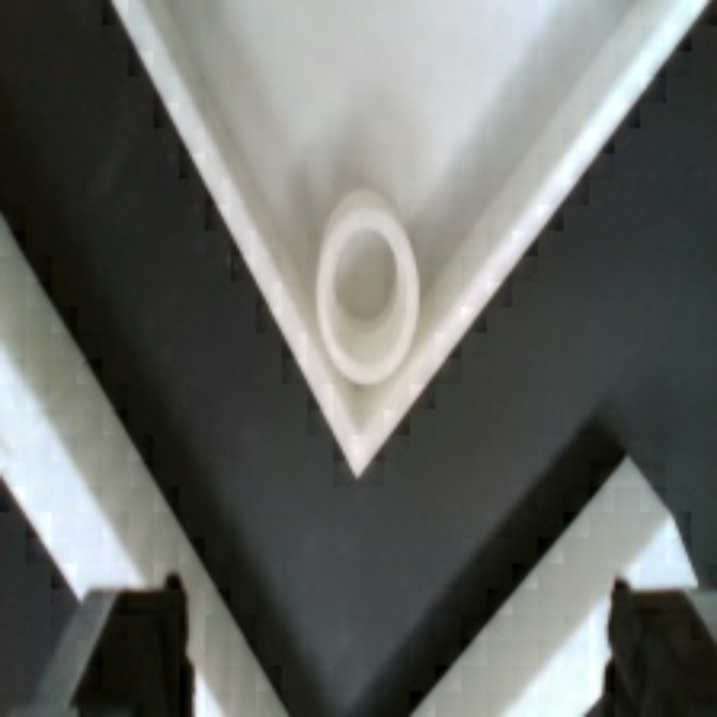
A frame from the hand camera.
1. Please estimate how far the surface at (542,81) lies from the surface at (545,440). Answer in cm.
7.6 centimeters.
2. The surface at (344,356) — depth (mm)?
153 millimeters.
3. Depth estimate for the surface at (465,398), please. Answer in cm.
19.4 centimeters.
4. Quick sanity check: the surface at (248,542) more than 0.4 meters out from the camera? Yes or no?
No.
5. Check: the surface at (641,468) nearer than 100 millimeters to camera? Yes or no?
No.
